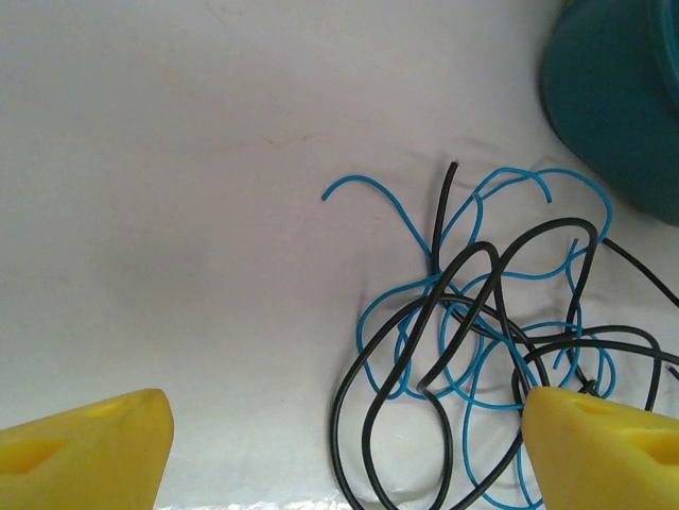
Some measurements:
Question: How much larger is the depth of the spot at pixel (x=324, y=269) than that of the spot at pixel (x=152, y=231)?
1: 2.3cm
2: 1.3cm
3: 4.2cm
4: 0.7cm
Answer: 1

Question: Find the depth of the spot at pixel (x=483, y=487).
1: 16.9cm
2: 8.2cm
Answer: 1

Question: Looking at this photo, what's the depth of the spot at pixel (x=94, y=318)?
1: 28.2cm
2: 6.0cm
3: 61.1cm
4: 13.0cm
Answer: 4

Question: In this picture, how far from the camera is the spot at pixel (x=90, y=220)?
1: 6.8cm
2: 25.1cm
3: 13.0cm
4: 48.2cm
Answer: 3

